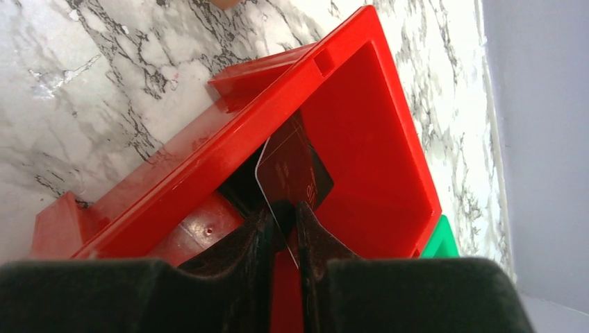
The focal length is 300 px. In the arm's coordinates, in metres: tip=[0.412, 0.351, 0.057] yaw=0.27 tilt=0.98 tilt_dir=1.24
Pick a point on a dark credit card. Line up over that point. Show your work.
Dark credit card: at (293, 178)
Going straight down, the gripper lands at: (247, 195)
Offset right in the picture: about -0.001 m
Offset up in the picture: about 0.015 m
Picture right, in the arm's axes = (cos(yaw), sin(yaw)) = (cos(0.27), sin(0.27)) = (0.964, 0.267)
Picture up, in the arm's axes = (-sin(yaw), cos(yaw)) = (-0.267, 0.964)
Move = offset right * picture right + offset up * picture up = -0.001 * (0.964, 0.267) + 0.015 * (-0.267, 0.964) = (-0.005, 0.014) m
Goal = tip + move = (0.412, 0.351) + (-0.005, 0.014) = (0.407, 0.365) m
Length of the move = sqrt((-0.005)^2 + 0.014^2) = 0.015 m
Lined up to begin with (within 0.02 m)? 0.015 < 0.02, so yes
